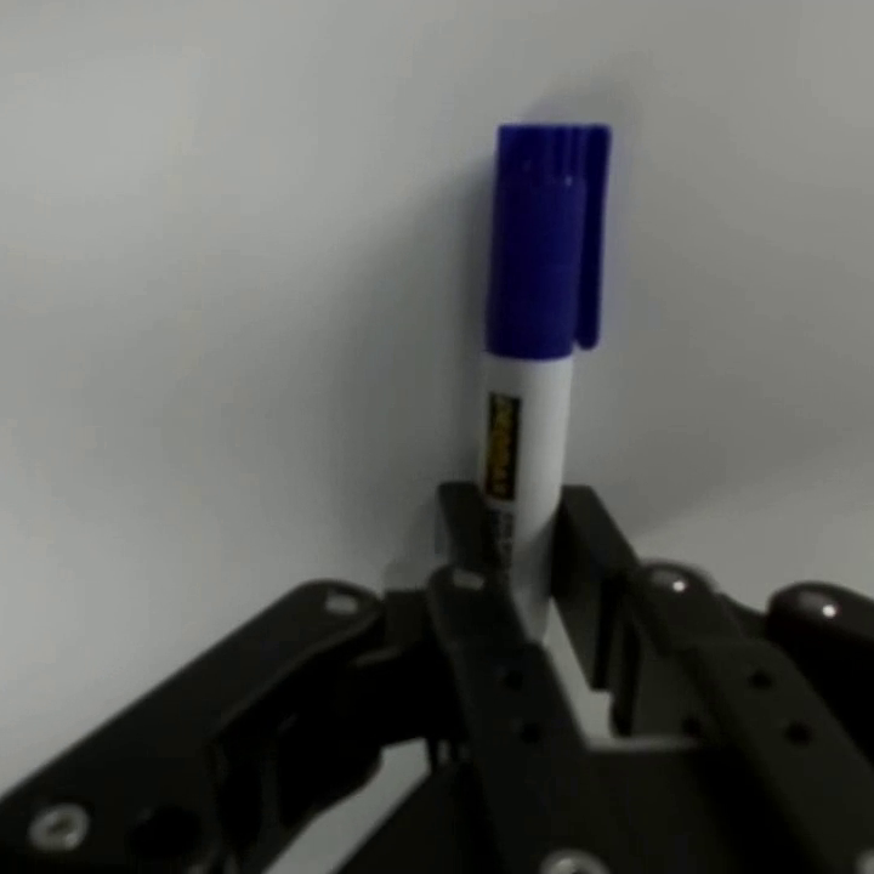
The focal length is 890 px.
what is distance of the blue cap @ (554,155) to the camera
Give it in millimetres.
About 136mm.
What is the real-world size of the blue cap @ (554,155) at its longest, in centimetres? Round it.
About 4cm, I think.
